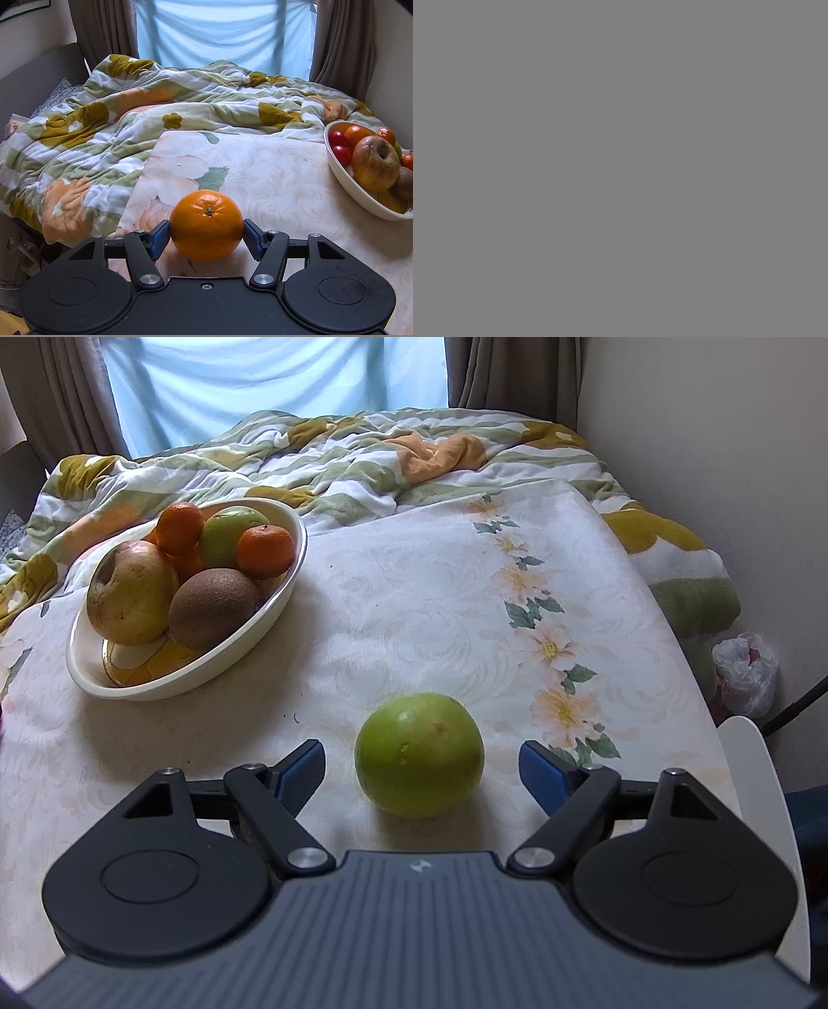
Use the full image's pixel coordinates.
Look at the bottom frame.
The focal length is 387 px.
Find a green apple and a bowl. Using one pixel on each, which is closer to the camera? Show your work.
Green apple: at (420, 755), depth ≈ 12.7 cm
Bowl: at (249, 643), depth ≈ 19.2 cm
Comparison: 12.7 < 19.2
Answer: green apple
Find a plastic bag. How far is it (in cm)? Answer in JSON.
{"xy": [747, 673], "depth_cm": 47.1}
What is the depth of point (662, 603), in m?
0.384
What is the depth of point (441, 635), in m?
0.215
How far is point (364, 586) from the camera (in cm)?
24.5
